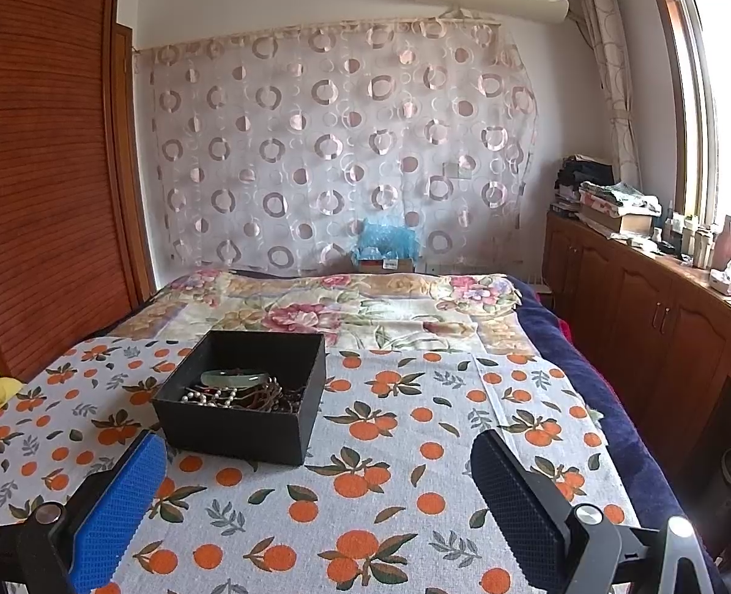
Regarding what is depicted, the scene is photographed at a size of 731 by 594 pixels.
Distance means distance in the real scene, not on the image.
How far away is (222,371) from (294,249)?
187.8 centimetres

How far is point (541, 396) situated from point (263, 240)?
6.660 ft

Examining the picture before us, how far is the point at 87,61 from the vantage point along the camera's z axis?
85.0cm

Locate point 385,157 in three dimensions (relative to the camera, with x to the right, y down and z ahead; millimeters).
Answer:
(123, -781, 2017)

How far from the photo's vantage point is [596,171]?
5.621 ft

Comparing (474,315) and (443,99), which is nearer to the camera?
(474,315)

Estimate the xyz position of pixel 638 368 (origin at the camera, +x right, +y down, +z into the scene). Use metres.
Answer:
(1.102, 0.249, 1.196)

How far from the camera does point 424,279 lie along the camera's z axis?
4.860 ft

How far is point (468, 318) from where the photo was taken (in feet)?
3.985

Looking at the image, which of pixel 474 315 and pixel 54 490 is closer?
pixel 54 490

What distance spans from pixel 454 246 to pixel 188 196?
5.298 feet

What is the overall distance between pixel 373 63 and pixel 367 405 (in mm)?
2019

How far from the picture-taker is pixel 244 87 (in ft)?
6.072

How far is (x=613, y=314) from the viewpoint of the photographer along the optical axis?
4.636 feet

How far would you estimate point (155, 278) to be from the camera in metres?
2.251

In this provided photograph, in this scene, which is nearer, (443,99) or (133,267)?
(133,267)

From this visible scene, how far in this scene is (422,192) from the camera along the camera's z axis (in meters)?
2.083

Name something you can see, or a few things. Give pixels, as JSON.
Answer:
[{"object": "bangle", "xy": [235, 378]}]
